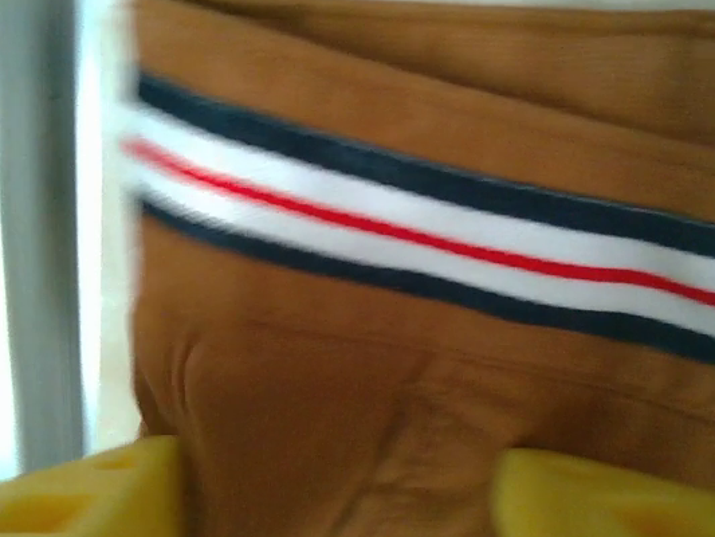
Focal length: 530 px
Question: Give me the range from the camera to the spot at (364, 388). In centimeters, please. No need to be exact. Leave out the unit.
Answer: 9

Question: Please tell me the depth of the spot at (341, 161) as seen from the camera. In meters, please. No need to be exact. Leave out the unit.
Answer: 0.08

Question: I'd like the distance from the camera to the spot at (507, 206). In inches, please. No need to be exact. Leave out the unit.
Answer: 3

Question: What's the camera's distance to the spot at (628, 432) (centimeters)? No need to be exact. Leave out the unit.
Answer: 9

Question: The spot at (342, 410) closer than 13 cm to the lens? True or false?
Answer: True.

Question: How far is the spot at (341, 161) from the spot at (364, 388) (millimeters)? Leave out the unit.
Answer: 37

